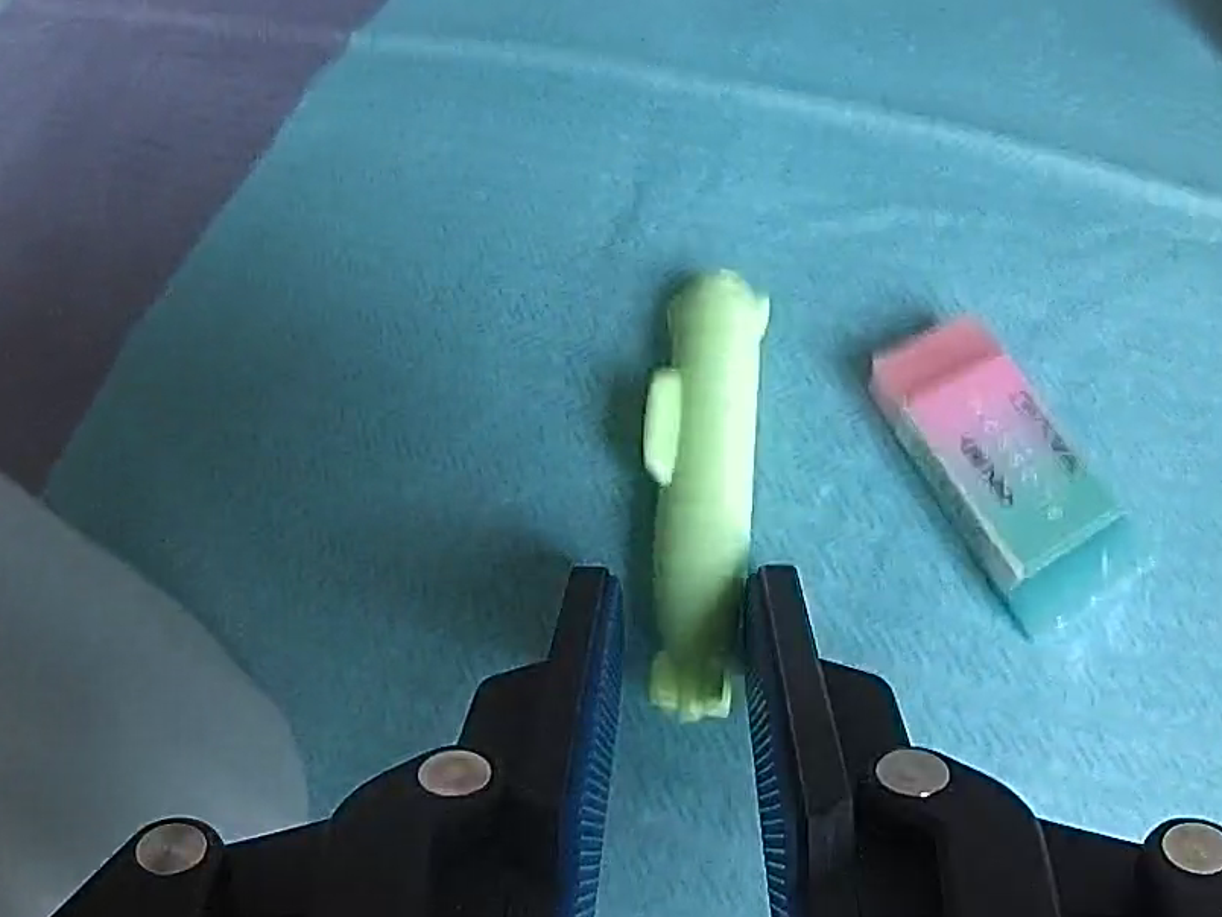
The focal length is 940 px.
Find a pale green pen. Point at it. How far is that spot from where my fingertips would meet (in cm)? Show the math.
Where the fingertips would meet: at (696, 609), depth ≈ 12.9 cm
Pale green pen: at (705, 440), depth ≈ 13.1 cm
Ahead = object depth - fingertip depth = 13.1 - 12.9 = 0.2 cm
Right of the fingertips ≈ 0.1 cm
Down from the fingertips ≈ -2.4 cm
Distance = sqrt(ahead^2 + right^2 + down^2) = sqrt(0.2^2 + 0.1^2 + (-2.4)^2) = 2.4 cm
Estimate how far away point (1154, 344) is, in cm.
14.3
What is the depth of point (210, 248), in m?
0.171
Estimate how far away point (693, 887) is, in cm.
10.7
